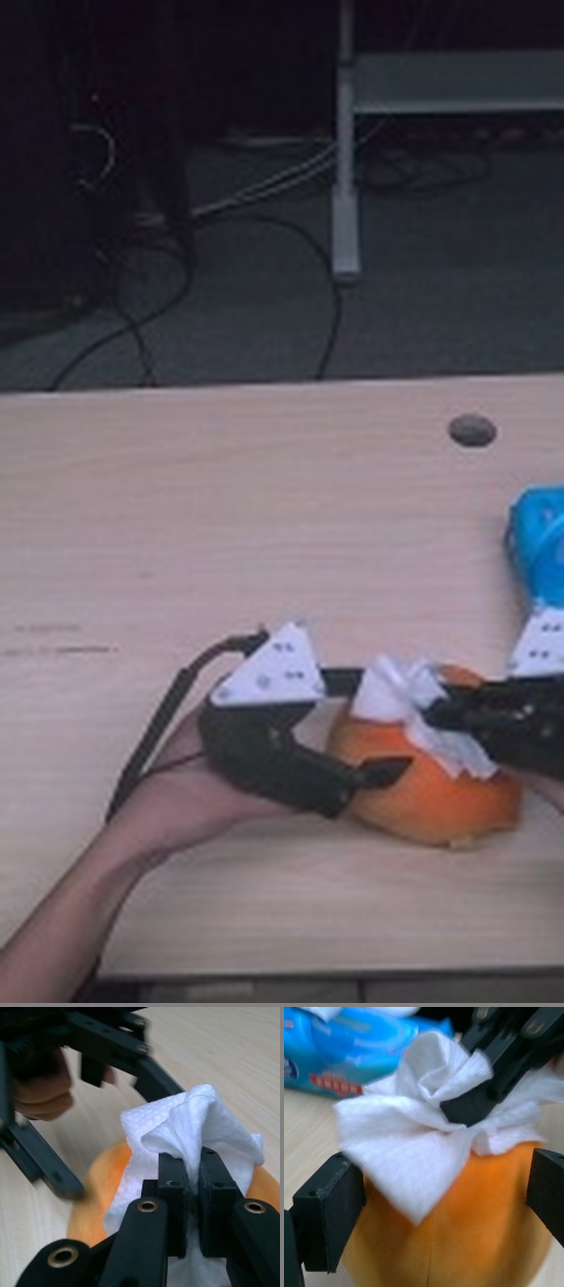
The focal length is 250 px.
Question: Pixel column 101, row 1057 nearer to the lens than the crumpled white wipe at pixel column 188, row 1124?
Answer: Nope

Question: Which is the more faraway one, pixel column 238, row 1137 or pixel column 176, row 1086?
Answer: Pixel column 176, row 1086

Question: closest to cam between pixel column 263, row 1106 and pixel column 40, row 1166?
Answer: Pixel column 40, row 1166

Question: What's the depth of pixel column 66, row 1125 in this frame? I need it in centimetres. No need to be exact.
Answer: 30 centimetres

